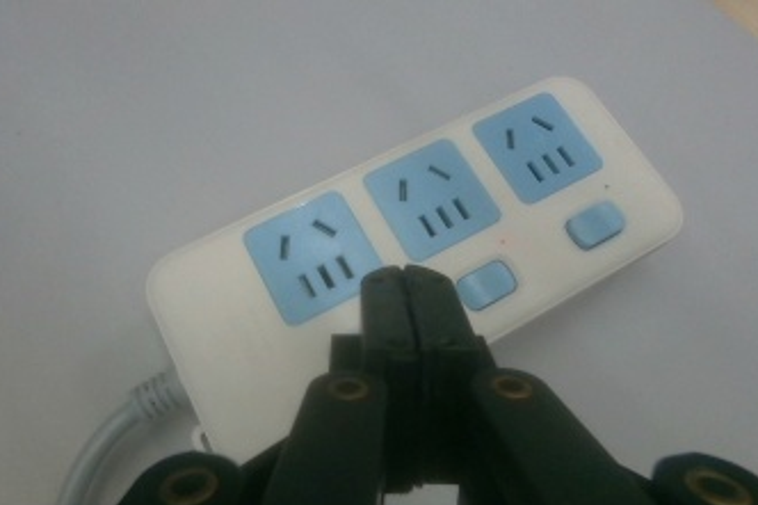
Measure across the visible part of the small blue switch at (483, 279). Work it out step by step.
Real size ≈ 1.1 cm
Edge pixels: (477, 268), (495, 300)
Size in pixels = √((495 - 477)² + (300 - 268)²) = 37 px
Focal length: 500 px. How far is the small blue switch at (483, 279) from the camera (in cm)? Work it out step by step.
Distance = focal length × real size / size in pixels = 500 × 1.1 / 37 = 14.9 cm
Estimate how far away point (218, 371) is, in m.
0.141
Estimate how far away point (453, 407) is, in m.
0.079
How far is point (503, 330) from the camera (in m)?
0.148
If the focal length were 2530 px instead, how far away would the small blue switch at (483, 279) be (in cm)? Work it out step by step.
Distance = focal length × real size / size in pixels = 2530 × 1.1 / 37 = 75.2 cm
